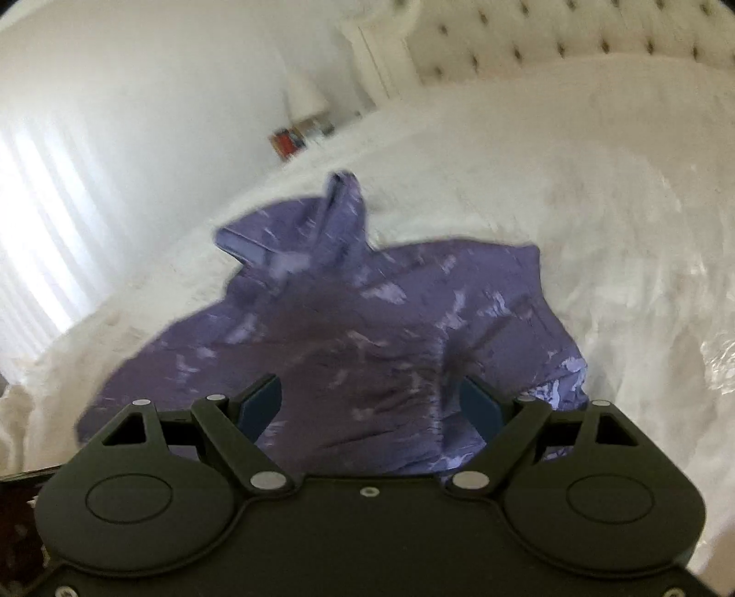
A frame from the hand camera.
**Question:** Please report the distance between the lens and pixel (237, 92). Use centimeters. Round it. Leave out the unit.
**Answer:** 128

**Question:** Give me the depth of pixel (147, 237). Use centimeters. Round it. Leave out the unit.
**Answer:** 119

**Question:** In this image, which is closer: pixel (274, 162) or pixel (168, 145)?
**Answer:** pixel (168, 145)

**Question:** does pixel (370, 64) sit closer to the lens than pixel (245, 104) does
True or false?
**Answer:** true

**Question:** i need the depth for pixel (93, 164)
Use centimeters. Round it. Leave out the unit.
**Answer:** 95

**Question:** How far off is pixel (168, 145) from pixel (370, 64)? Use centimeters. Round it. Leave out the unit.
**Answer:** 91

